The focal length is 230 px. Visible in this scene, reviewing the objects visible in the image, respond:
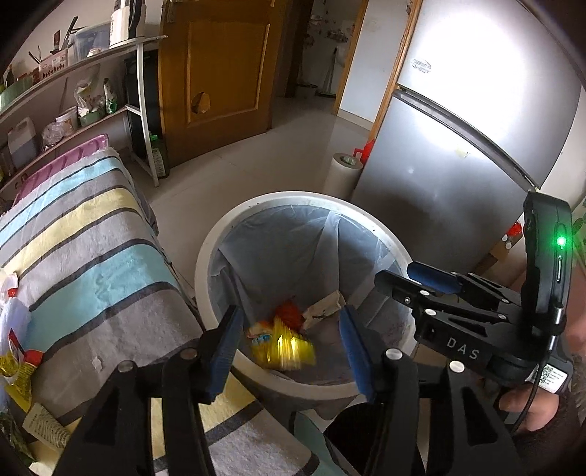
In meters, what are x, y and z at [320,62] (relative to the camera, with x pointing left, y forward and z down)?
(-0.431, 2.313, -2.661)

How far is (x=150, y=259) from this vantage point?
0.505ft

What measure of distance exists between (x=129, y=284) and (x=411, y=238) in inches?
28.51

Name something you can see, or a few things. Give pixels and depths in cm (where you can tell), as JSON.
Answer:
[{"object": "white trash bin", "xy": [205, 264], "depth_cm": 20.1}, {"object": "paper roll", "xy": [342, 171], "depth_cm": 82.7}, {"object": "yellow wrapper", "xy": [288, 347], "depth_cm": 30.1}, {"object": "silver fridge", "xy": [457, 146], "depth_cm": 40.1}, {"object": "striped cloth table", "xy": [91, 264]}]

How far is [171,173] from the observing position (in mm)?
1016

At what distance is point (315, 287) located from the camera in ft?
1.23

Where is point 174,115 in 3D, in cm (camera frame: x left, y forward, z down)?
(56.8, 85.7, -67.3)

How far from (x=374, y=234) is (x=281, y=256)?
0.14 m

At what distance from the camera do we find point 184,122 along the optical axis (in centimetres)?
92.5

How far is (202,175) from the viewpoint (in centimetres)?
103.8

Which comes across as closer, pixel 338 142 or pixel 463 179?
pixel 463 179

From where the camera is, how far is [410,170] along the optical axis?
0.54 m

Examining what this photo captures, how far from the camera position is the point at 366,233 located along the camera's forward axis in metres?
0.29

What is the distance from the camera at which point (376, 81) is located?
1630 millimetres

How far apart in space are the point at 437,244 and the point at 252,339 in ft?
1.97

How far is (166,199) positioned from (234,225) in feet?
2.77

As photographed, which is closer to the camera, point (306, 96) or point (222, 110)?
point (222, 110)

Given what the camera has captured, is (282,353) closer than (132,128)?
Yes
